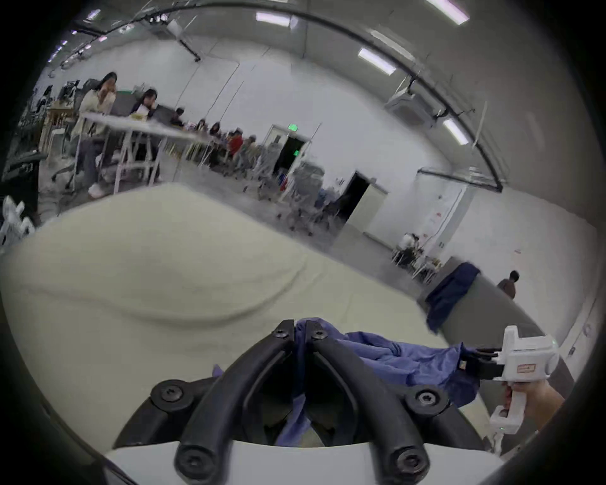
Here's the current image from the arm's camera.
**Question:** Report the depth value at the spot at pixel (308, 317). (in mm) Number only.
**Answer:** 515

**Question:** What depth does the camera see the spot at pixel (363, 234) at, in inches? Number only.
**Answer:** 288.1

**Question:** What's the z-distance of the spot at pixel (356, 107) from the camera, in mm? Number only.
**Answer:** 5399

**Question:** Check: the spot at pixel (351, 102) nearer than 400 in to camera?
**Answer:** Yes.

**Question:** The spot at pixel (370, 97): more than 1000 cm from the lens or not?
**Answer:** No.

